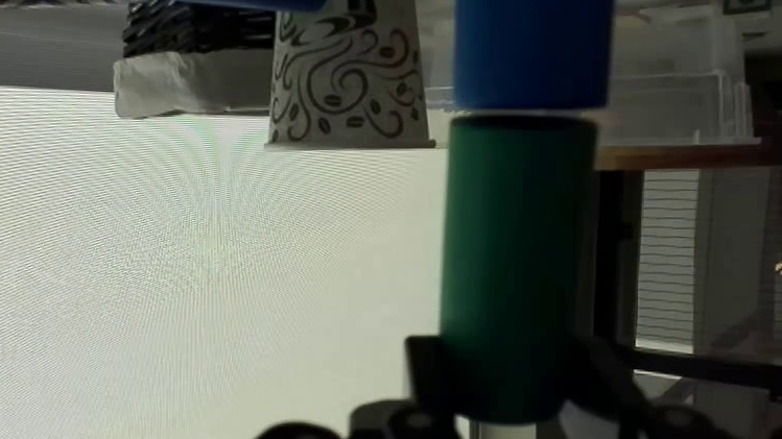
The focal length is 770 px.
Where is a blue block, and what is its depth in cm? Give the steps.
Location: (537, 22)
Opposite edges: (455, 17), (612, 19)
Size in the image = sqrt((612 - 455)^2 + (19 - 17)^2) = 157 px
Physical size ≈ 2.8 cm
Depth = focal length * physical size / size in the image = 770 * 2.8 / 157 = 13.7 cm
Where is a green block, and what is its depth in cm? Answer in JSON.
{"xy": [513, 261], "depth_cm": 14.3}
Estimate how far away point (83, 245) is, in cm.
70.7
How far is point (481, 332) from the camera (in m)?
0.148
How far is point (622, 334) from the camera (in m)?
1.440
